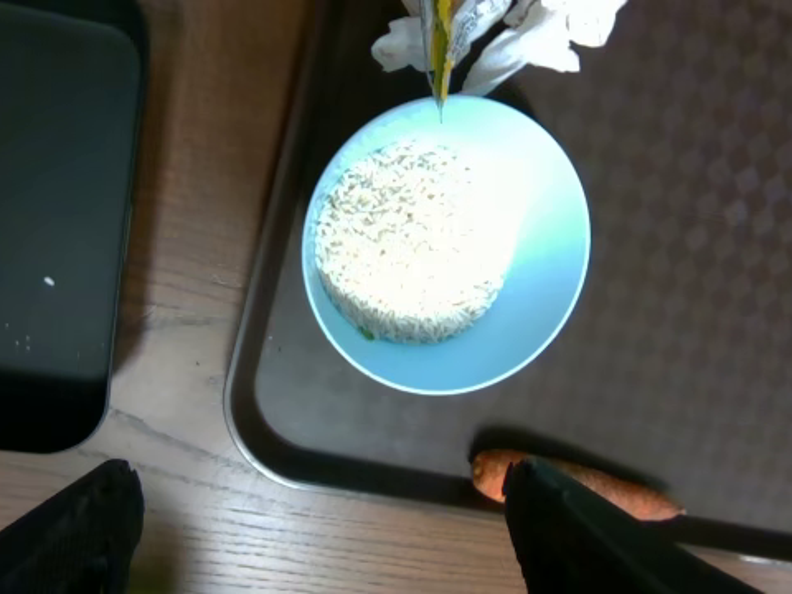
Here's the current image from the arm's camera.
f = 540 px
Teleop check — nudging the hand 0.07 m forward, would it still be short of the carrot? Answer yes or no. -> yes
What move in the plane at right angles to the fingers makes the tool tip face the carrot head-on? -> right: 0.172 m, down: 0.152 m
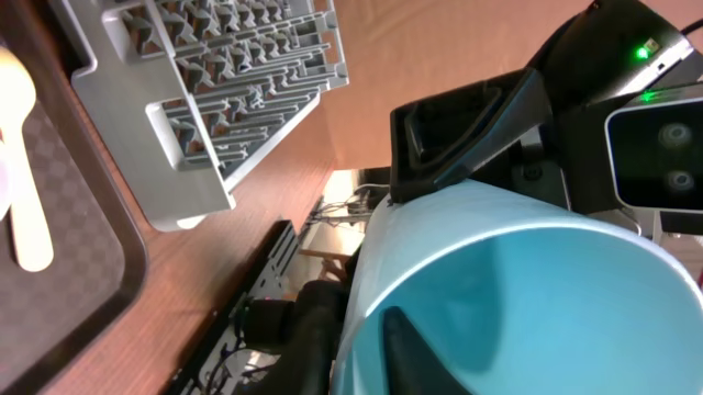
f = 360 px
Teleop check — nudging the hand 0.099 m forward, would it still be short of the spoon at <33, 246>? Answer yes or no. -> yes
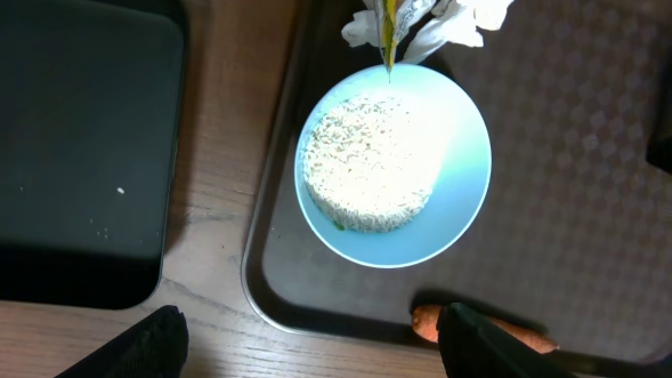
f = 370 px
Teleop check — nudging the hand 0.3 m forward, would it still be short of the carrot at <427, 312>? Answer yes or no. -> no
